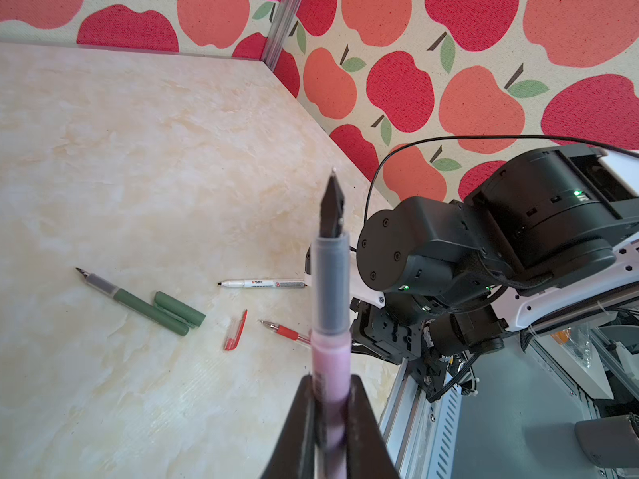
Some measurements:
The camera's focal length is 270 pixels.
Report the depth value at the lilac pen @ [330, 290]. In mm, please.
About 70 mm
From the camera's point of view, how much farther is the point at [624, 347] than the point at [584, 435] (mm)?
About 415 mm
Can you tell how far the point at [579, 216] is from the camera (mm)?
About 164 mm
